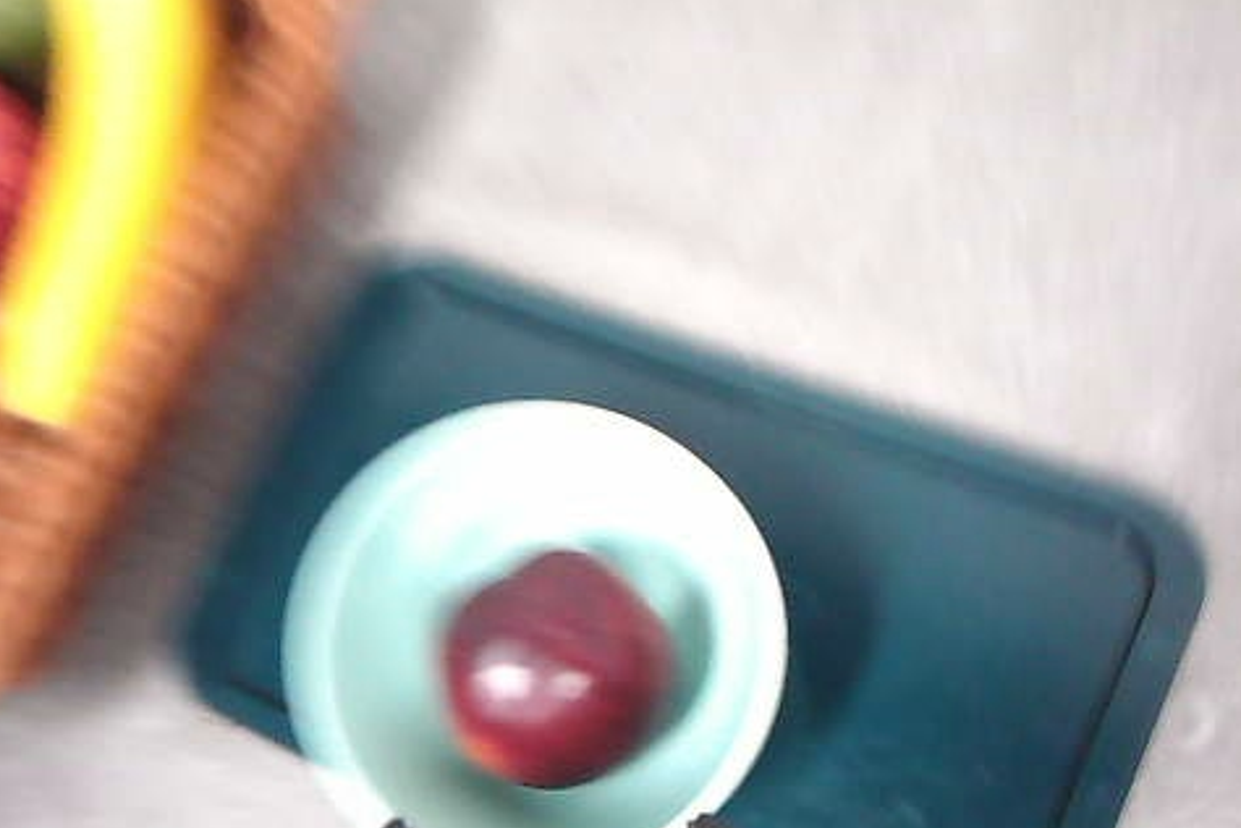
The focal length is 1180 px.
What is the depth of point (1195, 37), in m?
0.358
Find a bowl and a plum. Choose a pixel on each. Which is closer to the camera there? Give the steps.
Bowl: at (373, 559), depth ≈ 31.7 cm
Plum: at (556, 669), depth ≈ 28.5 cm
Depths: 28.5 < 31.7
Closer to the camera: plum
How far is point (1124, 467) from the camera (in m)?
0.329
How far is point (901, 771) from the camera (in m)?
0.318
